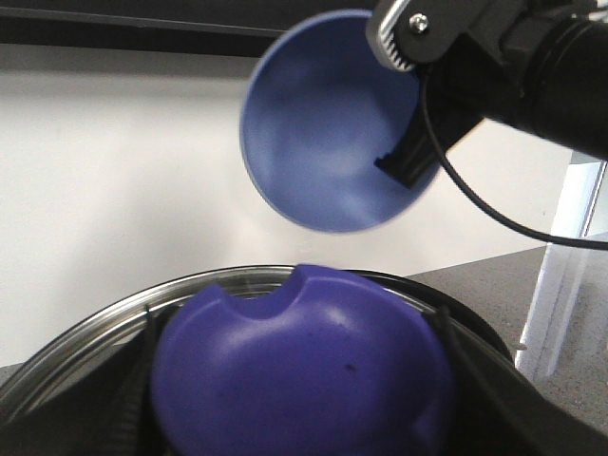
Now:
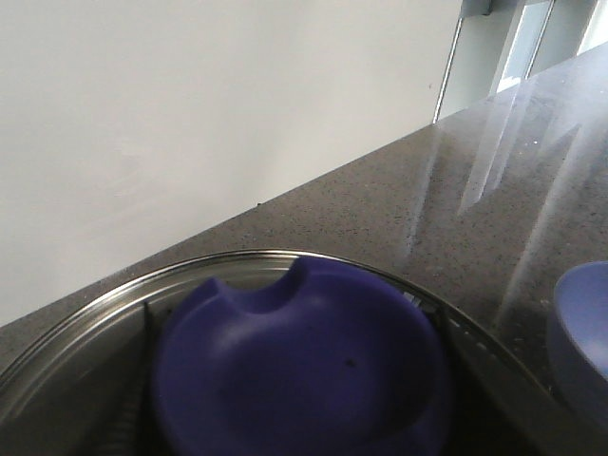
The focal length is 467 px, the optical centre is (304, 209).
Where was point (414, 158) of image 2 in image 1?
[523, 268]
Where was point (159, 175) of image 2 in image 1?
[326, 244]
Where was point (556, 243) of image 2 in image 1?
out of view
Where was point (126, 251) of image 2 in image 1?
hidden
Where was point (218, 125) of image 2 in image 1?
hidden
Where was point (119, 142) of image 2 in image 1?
hidden
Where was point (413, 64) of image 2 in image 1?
[526, 194]
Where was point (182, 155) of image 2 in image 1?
[343, 234]
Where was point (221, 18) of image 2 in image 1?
hidden
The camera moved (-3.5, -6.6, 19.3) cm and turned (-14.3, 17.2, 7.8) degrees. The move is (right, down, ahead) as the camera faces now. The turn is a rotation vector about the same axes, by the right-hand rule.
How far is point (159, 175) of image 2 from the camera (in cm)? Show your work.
In image 1: (326, 244)
Lens distortion: small
With the camera's turn undone = (326, 244) rotated by (14.3, -17.2, -7.8) degrees = (179, 132)
Disparity in y = 132 - 175 = -43 px
Pixels from centre = 132 - 209 = -77 px
Depth = (focal length × move down - pixels from centre × move ahead) / disparity = (467 × (-6.6) - (-77) × 19.3) / (-43) = (-3082.2 - (-1486.1)) / (-43) = -1596.1 / (-43) = 37.1 cm
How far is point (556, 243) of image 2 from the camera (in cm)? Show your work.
In image 1: out of view, so can't triangulate
Depth ≈ 46.7 cm
